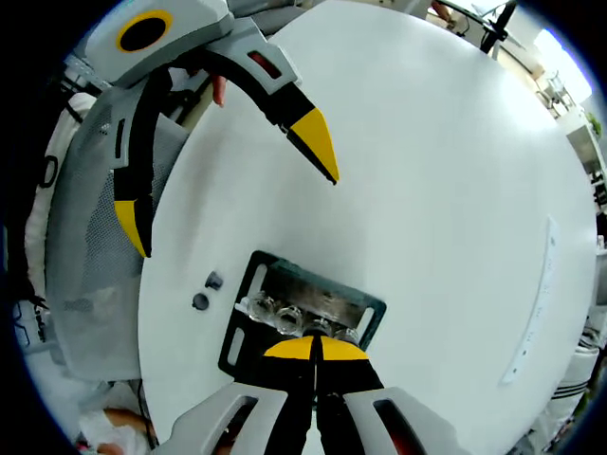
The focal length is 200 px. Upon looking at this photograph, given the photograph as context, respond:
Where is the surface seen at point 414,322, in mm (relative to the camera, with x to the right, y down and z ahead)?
(104, 84, 176)

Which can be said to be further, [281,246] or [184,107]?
[184,107]

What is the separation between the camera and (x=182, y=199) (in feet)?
0.67

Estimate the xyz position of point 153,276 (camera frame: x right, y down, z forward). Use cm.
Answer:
(-21.1, 4.7, 20.2)

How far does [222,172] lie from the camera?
0.659 ft

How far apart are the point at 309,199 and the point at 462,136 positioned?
0.724 ft

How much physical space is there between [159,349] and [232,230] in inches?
8.59

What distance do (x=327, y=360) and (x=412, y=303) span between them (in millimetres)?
135

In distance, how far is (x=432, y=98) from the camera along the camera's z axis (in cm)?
18.8

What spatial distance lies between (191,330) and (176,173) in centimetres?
19.7

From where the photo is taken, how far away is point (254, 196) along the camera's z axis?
0.20 m

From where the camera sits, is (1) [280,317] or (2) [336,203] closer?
(1) [280,317]

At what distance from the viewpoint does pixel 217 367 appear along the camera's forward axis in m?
0.19

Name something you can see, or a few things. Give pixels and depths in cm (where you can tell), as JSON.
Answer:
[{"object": "dark vise", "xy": [239, 330], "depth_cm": 18.7}, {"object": "white power strip", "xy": [542, 301]}]

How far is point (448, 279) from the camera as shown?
17.5 centimetres

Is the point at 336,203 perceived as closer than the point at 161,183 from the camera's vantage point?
Yes

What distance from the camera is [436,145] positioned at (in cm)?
18.4

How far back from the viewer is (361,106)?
0.19 meters
